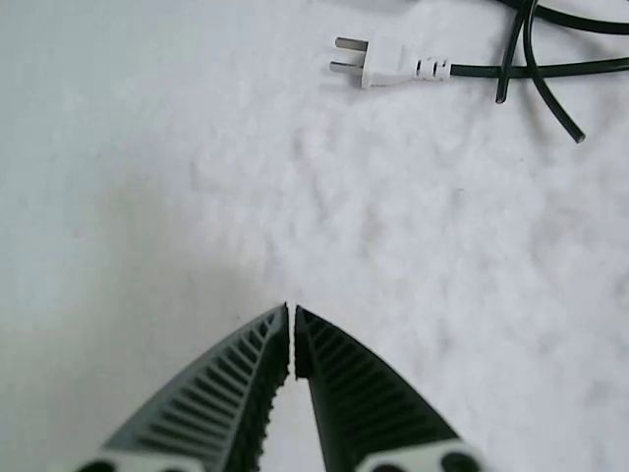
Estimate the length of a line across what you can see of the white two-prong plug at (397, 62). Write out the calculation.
Physical size ≈ 5.2 cm
Edge pixels: (330, 62), (449, 62)
Apparent size = 449 − 330 = 119 px
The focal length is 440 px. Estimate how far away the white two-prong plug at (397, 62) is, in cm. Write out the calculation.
Depth = focal length × physical size / apparent size = 440 × 5.2 / 119 = 19.2 cm
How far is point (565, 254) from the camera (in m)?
0.167
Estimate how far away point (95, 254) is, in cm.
20.5
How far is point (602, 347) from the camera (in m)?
0.157
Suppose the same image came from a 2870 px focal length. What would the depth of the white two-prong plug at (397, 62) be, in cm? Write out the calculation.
Depth = focal length × physical size / apparent size = 2870 × 5.2 / 119 = 125.4 cm
